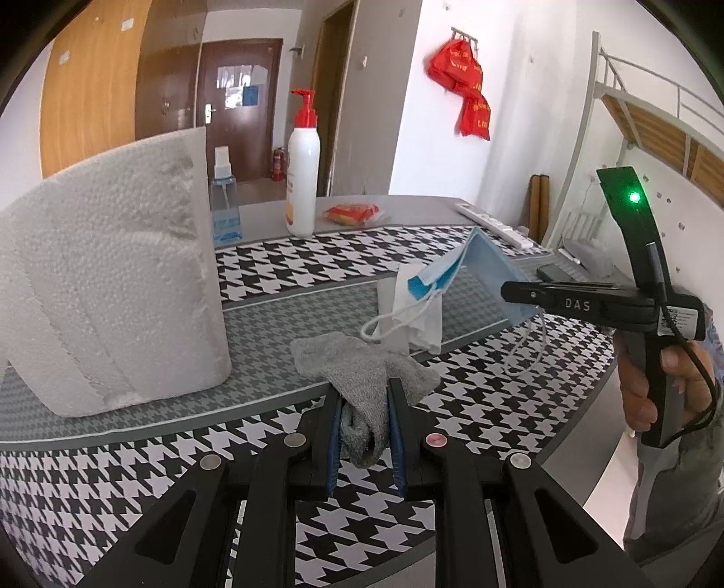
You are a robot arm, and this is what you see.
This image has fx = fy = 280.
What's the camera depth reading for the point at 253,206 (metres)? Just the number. 0.439
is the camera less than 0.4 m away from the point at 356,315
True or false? true
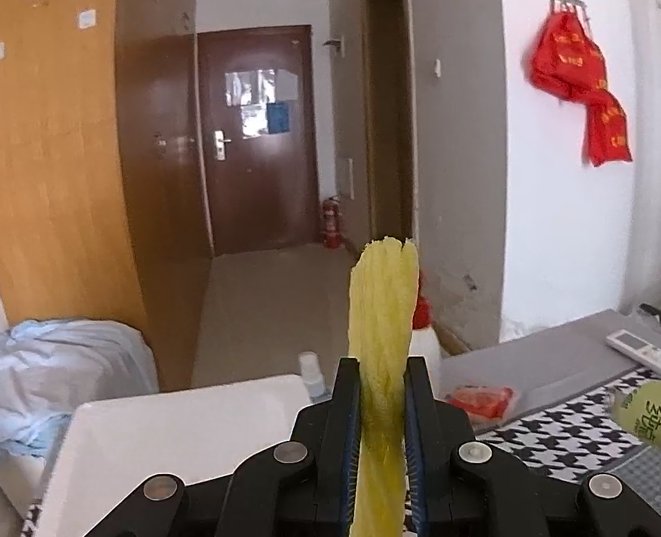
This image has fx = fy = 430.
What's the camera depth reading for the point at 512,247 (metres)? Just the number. 1.444
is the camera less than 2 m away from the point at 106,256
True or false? true
